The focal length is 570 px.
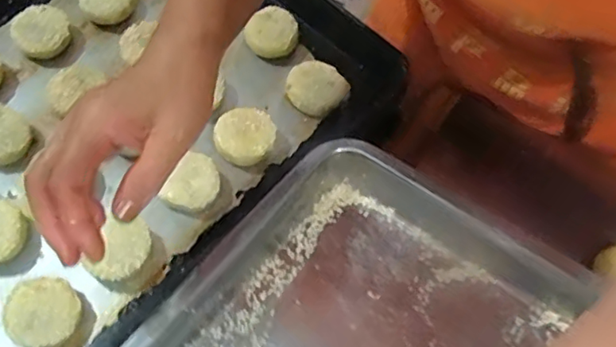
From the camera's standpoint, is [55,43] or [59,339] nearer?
[59,339]

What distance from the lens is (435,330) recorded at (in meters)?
0.433

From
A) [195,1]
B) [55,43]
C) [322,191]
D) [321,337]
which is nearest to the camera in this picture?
[195,1]

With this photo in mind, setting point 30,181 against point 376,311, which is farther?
point 376,311

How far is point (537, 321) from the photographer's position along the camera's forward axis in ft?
1.433

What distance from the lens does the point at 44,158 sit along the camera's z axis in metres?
0.324

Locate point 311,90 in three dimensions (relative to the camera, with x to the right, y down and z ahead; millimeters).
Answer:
(3, -86, 590)

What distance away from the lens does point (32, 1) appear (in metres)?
0.600

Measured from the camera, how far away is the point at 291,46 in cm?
61.1

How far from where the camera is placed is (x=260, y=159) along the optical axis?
1.828 feet

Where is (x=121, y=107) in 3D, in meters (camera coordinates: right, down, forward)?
(-0.106, -0.037, 0.317)

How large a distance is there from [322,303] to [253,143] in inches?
6.86

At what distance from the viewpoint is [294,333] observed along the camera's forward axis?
16.96 inches

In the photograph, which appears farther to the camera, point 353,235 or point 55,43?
point 55,43

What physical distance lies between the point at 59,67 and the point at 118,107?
0.314 metres

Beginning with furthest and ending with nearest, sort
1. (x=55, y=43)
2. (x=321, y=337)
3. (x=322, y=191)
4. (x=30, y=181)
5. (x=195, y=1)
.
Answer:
(x=55, y=43)
(x=322, y=191)
(x=321, y=337)
(x=195, y=1)
(x=30, y=181)

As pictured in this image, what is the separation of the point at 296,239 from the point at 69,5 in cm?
36.1

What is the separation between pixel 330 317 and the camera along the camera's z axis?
438 mm

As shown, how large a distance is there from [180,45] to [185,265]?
0.229 metres

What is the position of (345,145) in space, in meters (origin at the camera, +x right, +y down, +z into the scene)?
(0.030, -0.023, 0.474)

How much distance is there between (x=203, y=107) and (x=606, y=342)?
0.779ft

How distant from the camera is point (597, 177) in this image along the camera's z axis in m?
0.569

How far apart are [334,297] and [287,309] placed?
0.037 m
